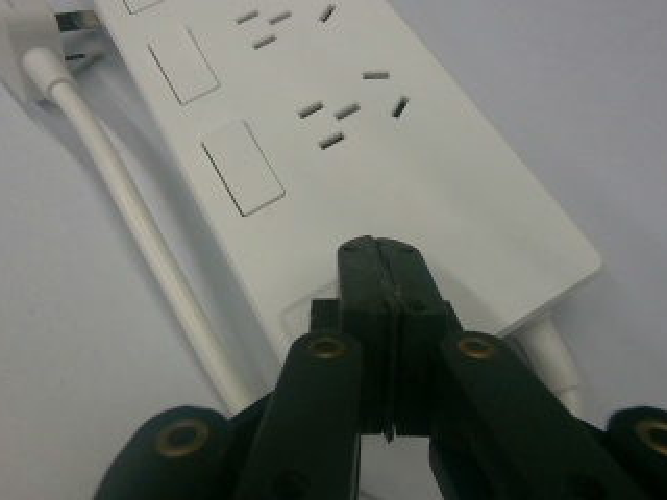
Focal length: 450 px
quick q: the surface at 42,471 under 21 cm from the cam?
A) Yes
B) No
A
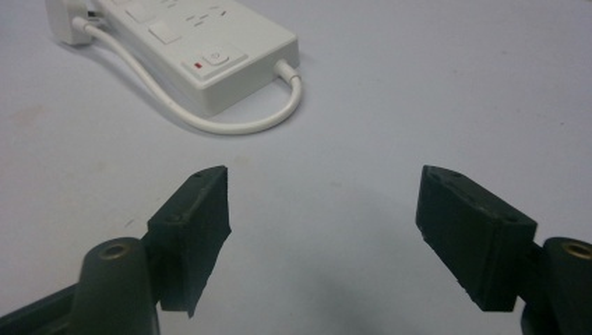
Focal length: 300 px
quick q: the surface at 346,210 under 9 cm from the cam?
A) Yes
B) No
B
